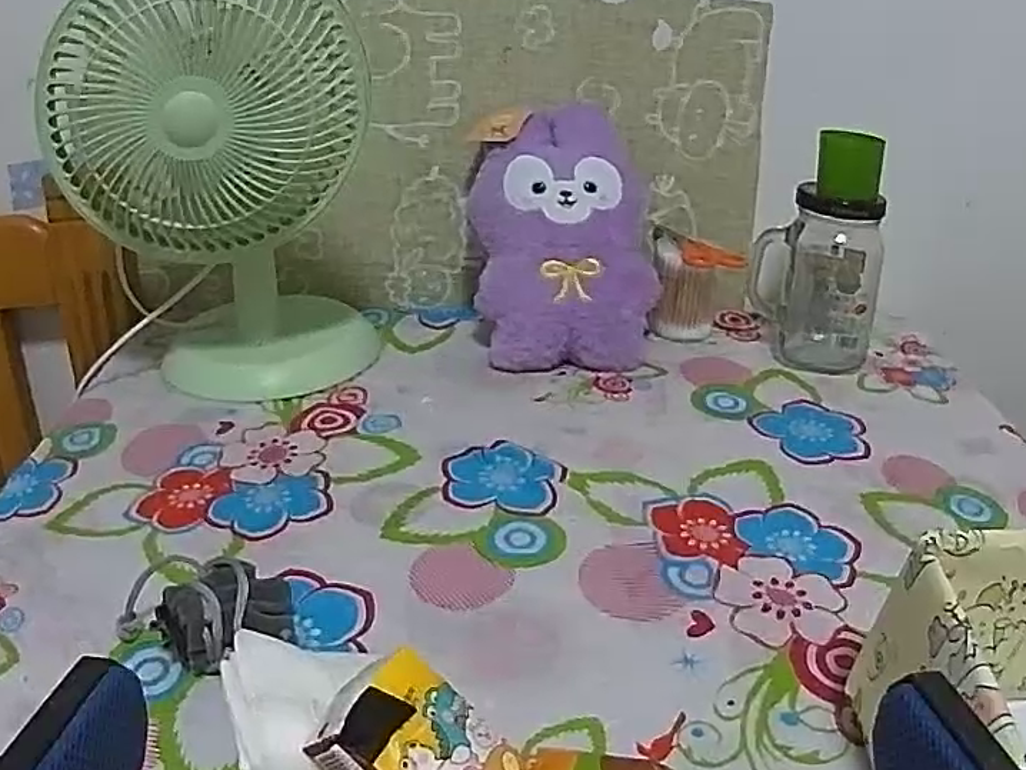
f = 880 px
Question: Given that the green desk fan won't move, must the yellow cartoon pack go left or right to reach it?
[A] right [B] left
Answer: [B]

Question: right or left: where does the yellow cartoon pack have to go to get to the green lid?
[A] left [B] right
Answer: [B]

Question: Which 3D move takes the grey cloth at pixel (203, 609) to the yellow cartoon pack at pixel (435, 736), stated as camera left/right, up/down and forward/back distances?
[A] right 4.2 in; up 1.0 in; back 2.9 in [B] left 4.2 in; up 1.0 in; back 2.9 in [C] left 4.2 in; down 1.0 in; back 2.9 in [D] right 4.2 in; down 1.0 in; back 2.9 in
Answer: [D]

